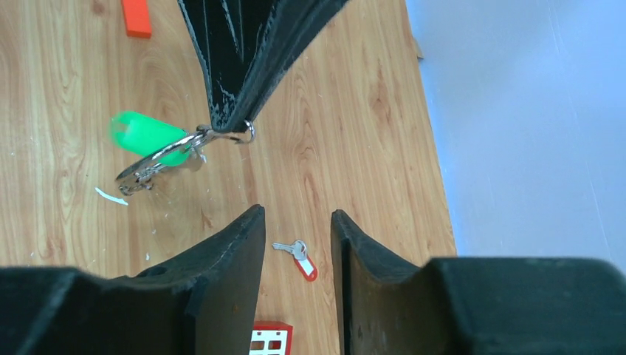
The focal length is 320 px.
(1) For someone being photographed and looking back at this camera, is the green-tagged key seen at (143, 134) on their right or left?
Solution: Right.
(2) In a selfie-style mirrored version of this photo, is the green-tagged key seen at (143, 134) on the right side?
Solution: Yes.
